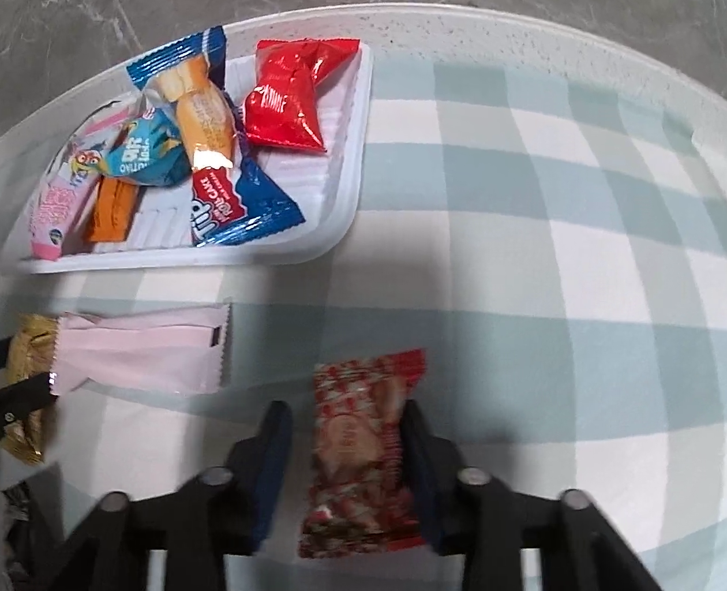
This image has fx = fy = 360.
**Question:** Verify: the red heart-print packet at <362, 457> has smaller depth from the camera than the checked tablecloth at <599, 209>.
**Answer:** yes

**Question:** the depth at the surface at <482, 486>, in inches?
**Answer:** approx. 2.8in

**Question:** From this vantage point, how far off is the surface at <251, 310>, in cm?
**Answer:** approx. 14.9cm

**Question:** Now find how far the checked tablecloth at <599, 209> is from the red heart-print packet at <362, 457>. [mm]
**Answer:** approx. 178mm

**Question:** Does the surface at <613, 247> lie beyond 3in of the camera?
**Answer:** yes

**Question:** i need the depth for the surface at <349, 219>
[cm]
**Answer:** approx. 13.3cm

